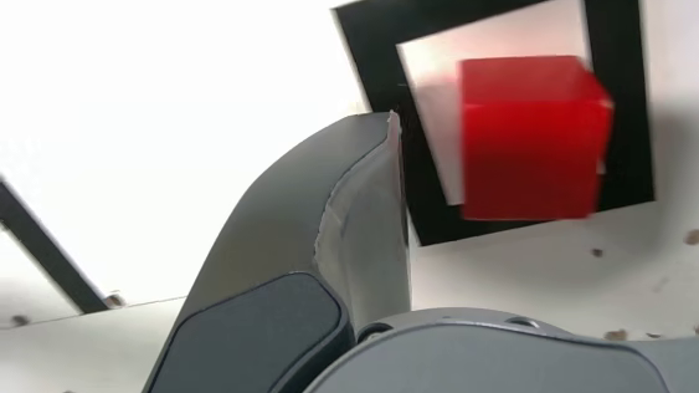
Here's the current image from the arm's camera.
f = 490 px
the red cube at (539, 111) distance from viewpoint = 134 mm
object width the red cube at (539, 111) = 40 mm
